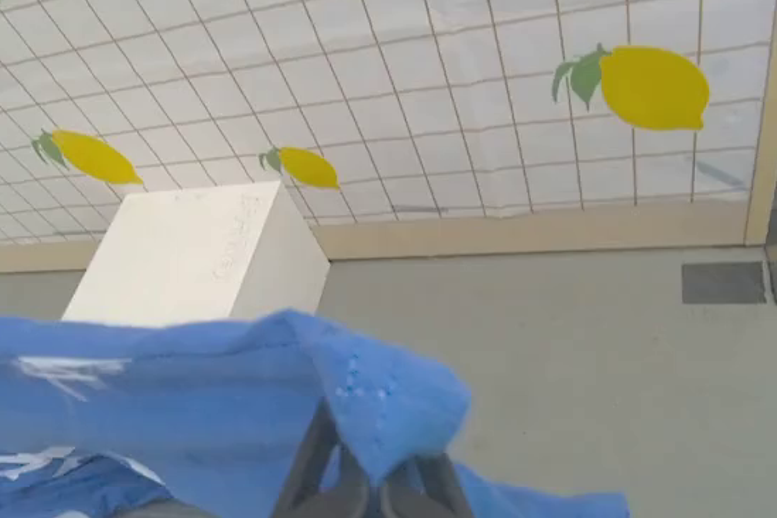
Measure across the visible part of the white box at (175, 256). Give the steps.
Real size ≈ 26.7 cm
Edge pixels: (89, 265), (319, 243)
Size in the image = √((319 − 89)² + (265 − 243)²) = 231 px
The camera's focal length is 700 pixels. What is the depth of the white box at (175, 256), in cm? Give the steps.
Depth = focal length × real size ÷ size in the image = 700 × 26.7 ÷ 231 = 80.9 cm
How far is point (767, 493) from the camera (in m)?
0.551
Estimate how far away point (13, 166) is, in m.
0.860
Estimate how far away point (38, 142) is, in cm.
80.9
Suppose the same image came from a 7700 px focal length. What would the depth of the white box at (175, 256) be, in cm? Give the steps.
Depth = focal length × real size ÷ size in the image = 7700 × 26.7 ÷ 231 = 890.0 cm
